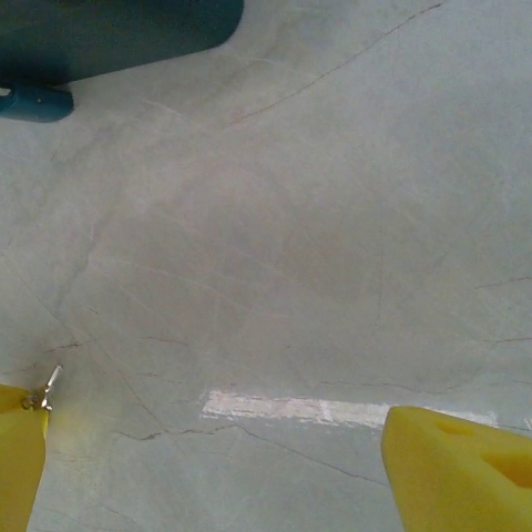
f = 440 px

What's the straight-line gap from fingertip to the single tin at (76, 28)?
9.6cm
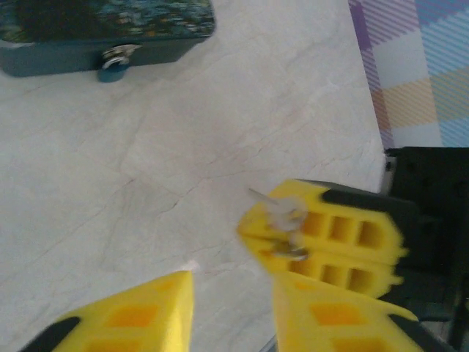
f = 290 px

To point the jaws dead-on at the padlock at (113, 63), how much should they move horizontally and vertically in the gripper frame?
10.3cm left, then 5.2cm up
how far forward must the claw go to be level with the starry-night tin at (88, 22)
16.1cm
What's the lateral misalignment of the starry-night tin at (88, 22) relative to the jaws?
10.1cm left
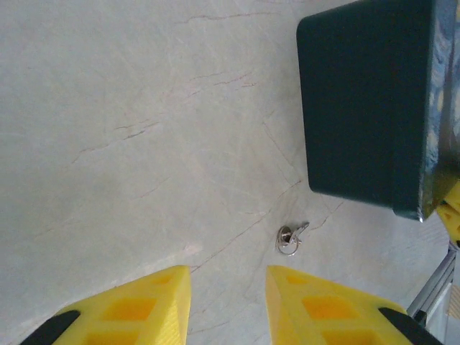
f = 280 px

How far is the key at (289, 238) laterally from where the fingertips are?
4.6cm right
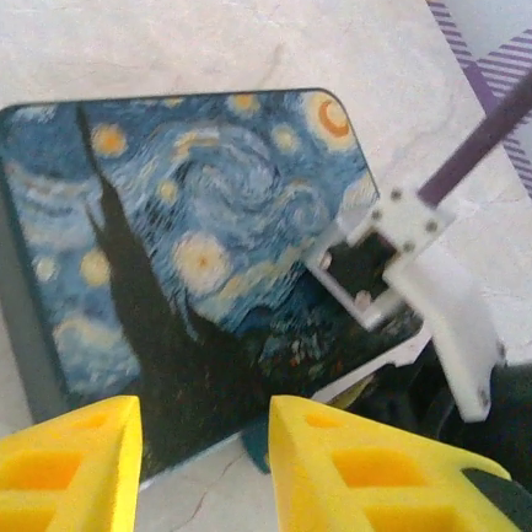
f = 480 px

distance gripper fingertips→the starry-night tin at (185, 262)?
8.6cm
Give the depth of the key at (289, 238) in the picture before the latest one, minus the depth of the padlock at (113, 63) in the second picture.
-4.4cm
